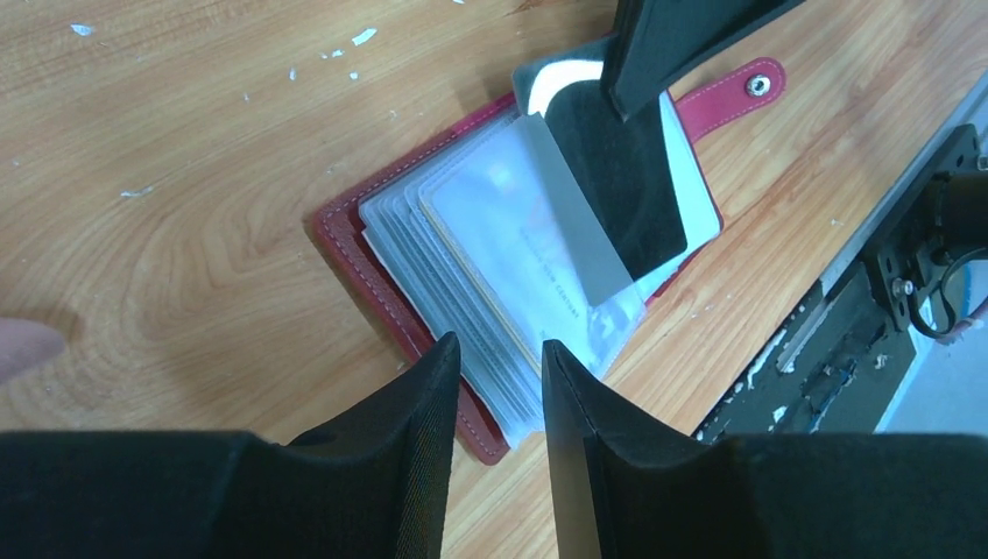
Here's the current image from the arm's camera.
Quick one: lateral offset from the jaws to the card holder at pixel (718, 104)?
Right by 0.098 m
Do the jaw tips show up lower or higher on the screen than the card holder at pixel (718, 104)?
Lower
